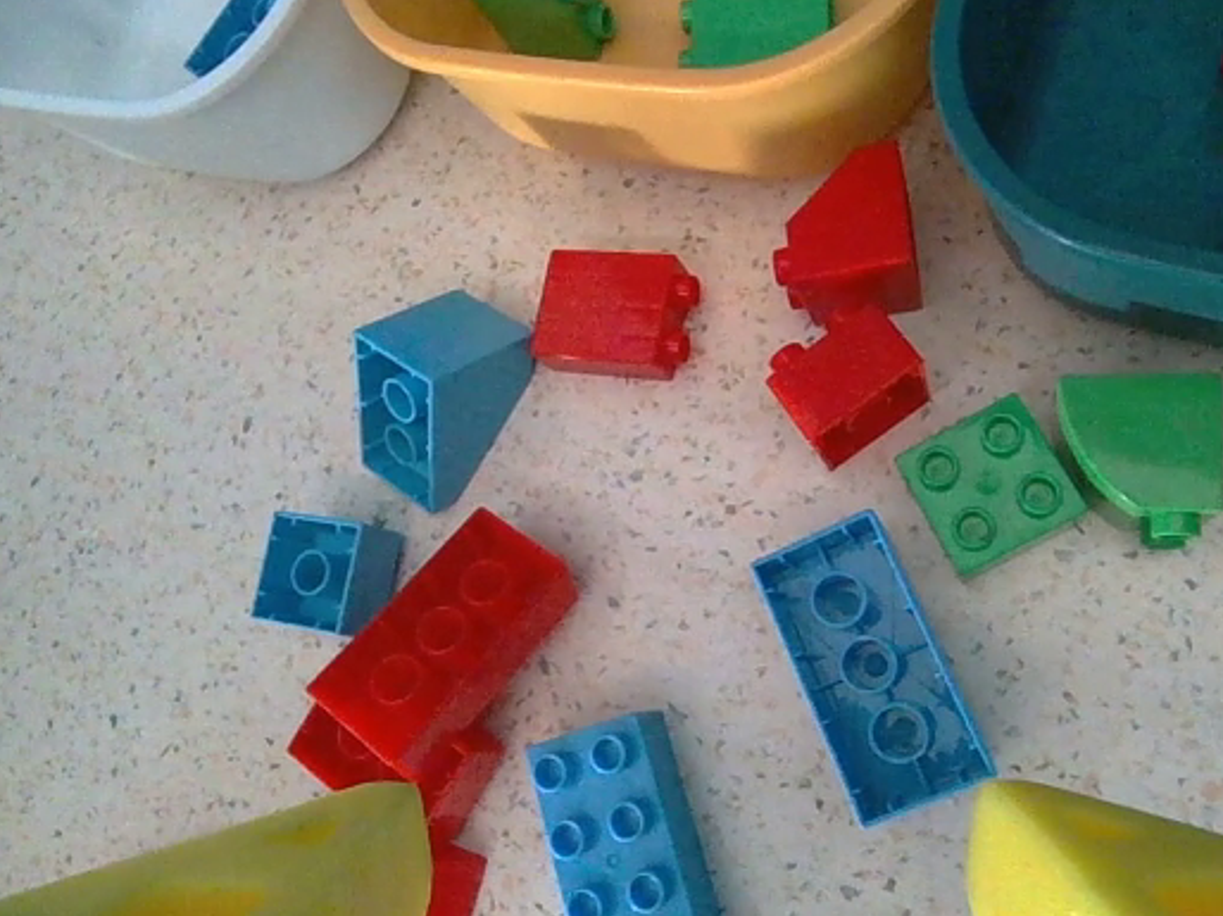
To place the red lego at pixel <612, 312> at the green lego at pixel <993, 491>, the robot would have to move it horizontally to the right in the image.
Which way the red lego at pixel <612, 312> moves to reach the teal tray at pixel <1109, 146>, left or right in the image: right.
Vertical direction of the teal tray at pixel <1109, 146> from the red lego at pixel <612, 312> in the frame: up
